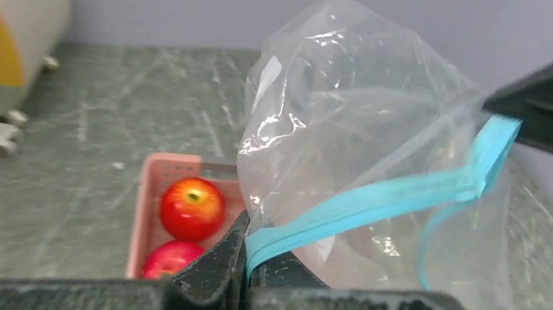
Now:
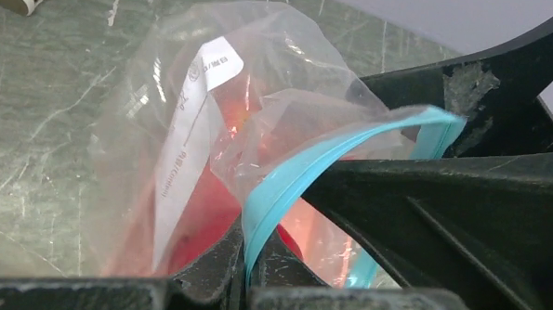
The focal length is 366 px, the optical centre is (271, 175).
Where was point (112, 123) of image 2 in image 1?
[103, 225]
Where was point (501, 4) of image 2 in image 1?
[424, 6]
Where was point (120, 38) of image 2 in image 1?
[93, 149]
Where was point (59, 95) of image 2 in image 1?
[52, 215]
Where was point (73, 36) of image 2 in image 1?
[53, 161]
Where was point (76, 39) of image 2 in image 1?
[56, 162]
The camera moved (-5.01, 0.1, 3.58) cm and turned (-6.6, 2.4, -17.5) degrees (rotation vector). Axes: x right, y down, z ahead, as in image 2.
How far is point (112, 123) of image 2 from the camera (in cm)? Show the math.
Match in image 1: (103, 225)
Lens distortion: small
Without the rotation = (103, 225) rotated by (6.6, -2.4, 17.5) degrees = (83, 128)
Parallax in x = 83 - 112 = -29 px
Pixels from centre = 83 - 271 = -188 px
Depth = (focal length × move right - pixels from centre × move ahead) / parallax = (366 × (-5.01) - (-188) × 3.58) / (-29) = (-1833.66 - (-673.04)) / (-29) = -1160.62 / (-29) = 40.0 cm
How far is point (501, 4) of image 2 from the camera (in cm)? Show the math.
Match in image 1: (424, 6)
Lens distortion: small
Without the rotation = (424, 6) rotated by (6.6, -2.4, 17.5) degrees = (465, 11)
Parallax in x = 465 - 501 = -36 px
Pixels from centre = 465 - 271 = 194 px
Depth = (focal length × move right - pixels from centre × move ahead) / parallax = (366 × (-5.01) - 194 × 3.58) / (-36) = (-1833.66 - 694.52) / (-36) = -2528.18 / (-36) = 70.2 cm
